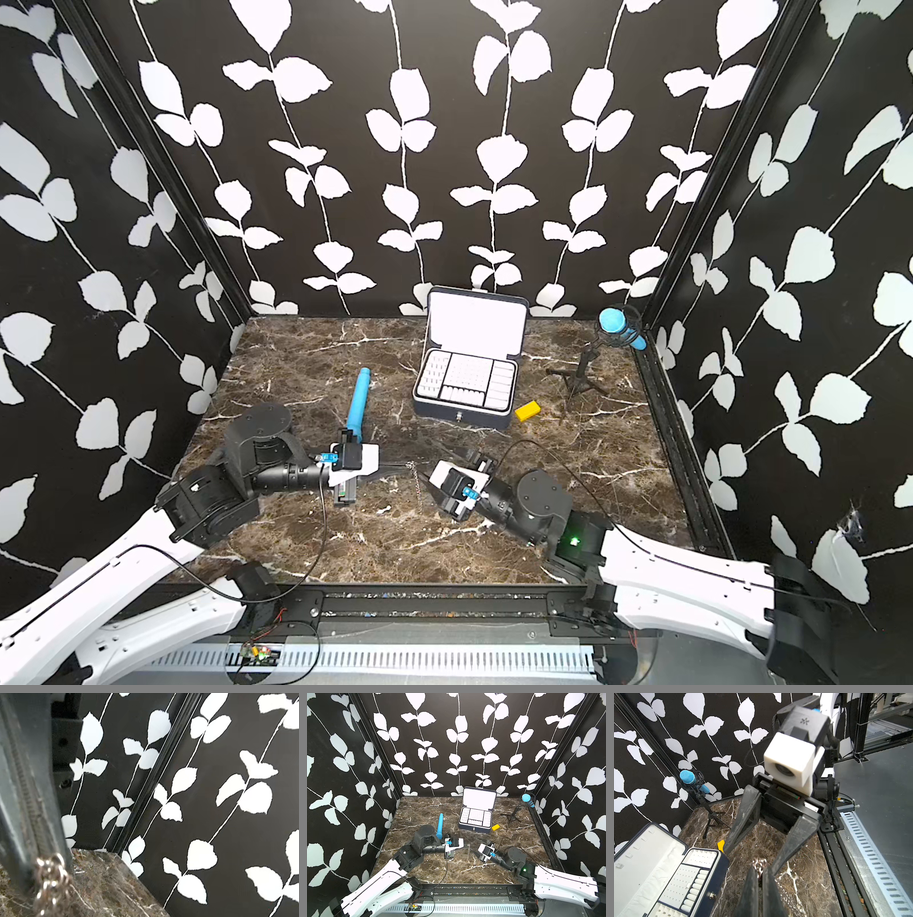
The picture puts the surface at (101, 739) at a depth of 720 millimetres.
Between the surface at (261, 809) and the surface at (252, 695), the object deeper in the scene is the surface at (252, 695).
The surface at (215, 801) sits 749 millimetres from the camera.
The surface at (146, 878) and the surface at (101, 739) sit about 475 millimetres from each other.
